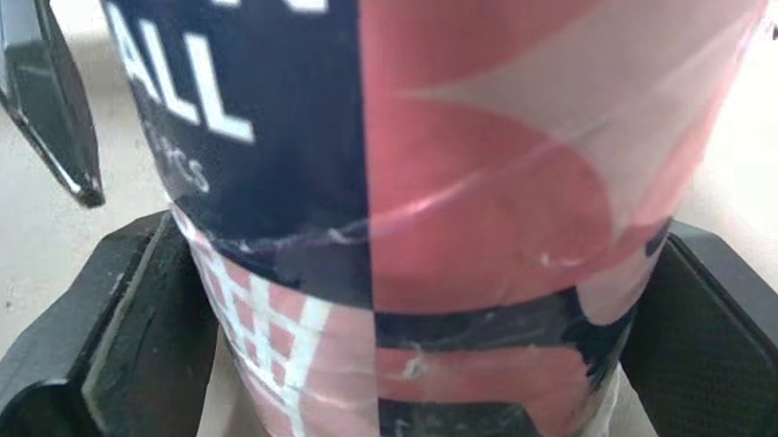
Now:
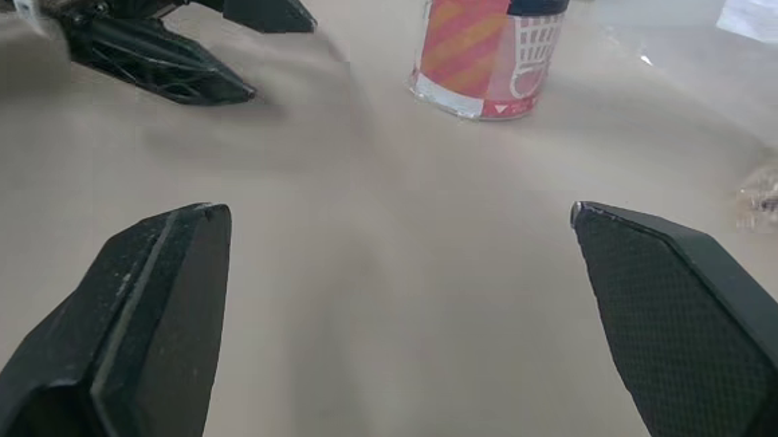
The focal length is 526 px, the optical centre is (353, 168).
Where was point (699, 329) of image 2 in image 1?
on the gripper
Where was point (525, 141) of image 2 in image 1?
out of view
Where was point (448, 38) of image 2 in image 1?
out of view
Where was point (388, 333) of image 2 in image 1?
out of view
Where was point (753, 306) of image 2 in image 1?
on the gripper
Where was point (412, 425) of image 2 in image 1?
out of view
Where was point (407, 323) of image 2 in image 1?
out of view
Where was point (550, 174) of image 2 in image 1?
out of view
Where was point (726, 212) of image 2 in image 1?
out of view
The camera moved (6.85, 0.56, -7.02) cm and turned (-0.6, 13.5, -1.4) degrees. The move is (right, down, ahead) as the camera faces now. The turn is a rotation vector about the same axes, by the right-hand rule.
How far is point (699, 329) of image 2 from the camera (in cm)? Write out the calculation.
In image 1: it moves with the camera, so can't triangulate
Depth ≈ 6.6 cm
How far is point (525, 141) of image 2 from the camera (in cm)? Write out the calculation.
In image 1: out of view, so can't triangulate
Depth ≈ 25.4 cm
